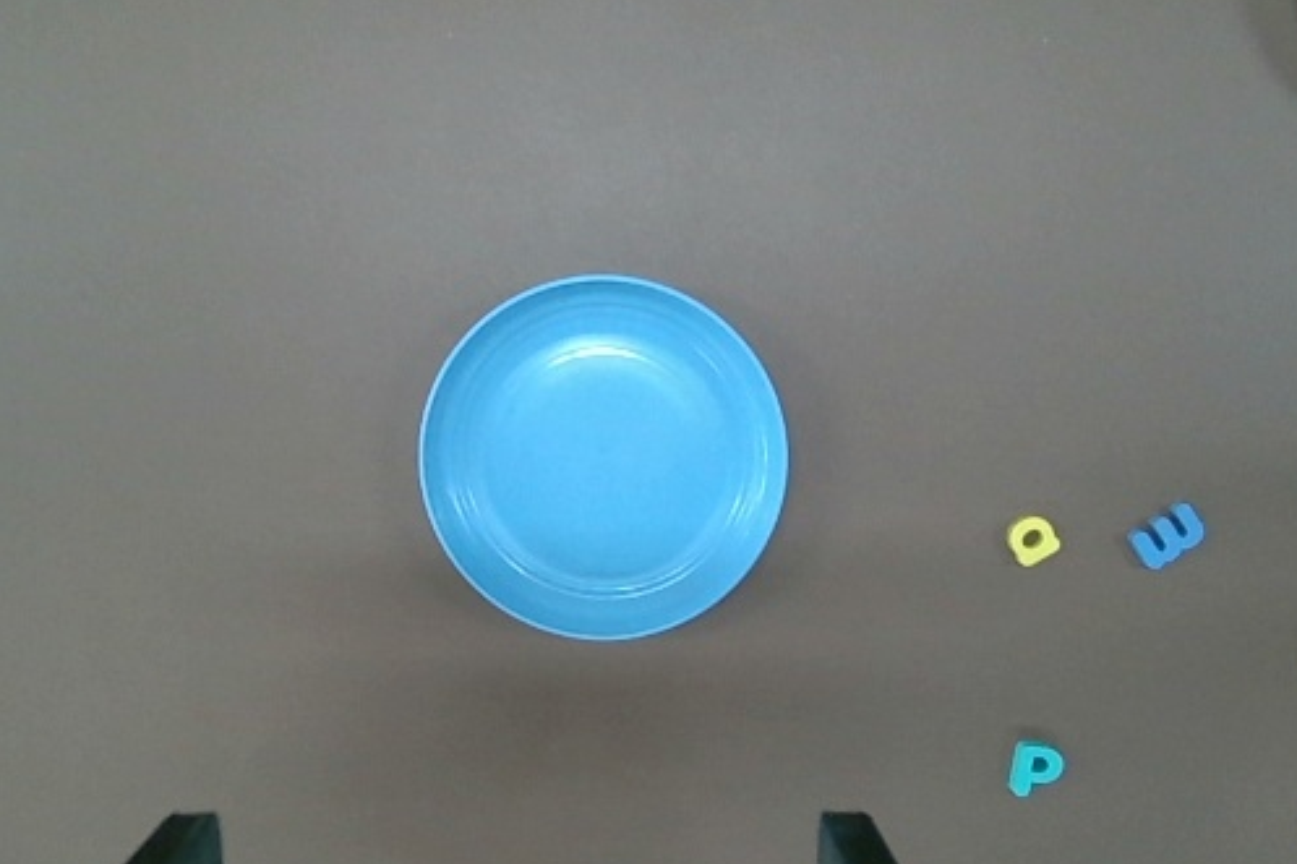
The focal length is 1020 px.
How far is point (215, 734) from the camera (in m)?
0.596
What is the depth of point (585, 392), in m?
0.558
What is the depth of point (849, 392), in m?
0.558
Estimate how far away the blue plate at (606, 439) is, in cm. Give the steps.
Real span ≈ 19.6 cm
Edges: (421, 458), (786, 458)
Span in pixels = 786 - 421 = 365 px
Distance from the camera = focal length × real span / span in pixels = 1020 × 19.6 / 365 = 54.8 cm
